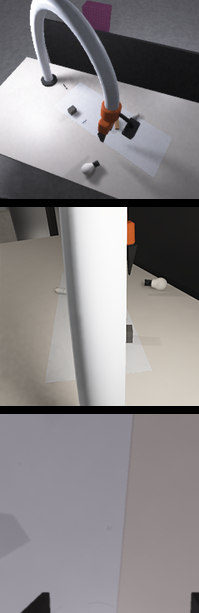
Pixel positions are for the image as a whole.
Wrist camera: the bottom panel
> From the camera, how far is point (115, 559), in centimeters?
21.6 cm
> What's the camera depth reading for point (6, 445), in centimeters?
19.6 cm
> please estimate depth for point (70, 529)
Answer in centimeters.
21.1 cm
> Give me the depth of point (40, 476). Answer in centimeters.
20.1 cm
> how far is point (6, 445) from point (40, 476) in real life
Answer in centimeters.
2.6 cm
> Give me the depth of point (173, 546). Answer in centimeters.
21.5 cm
